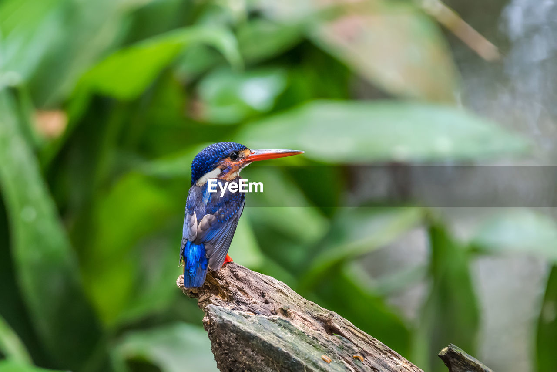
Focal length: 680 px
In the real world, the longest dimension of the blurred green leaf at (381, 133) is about 11 in.
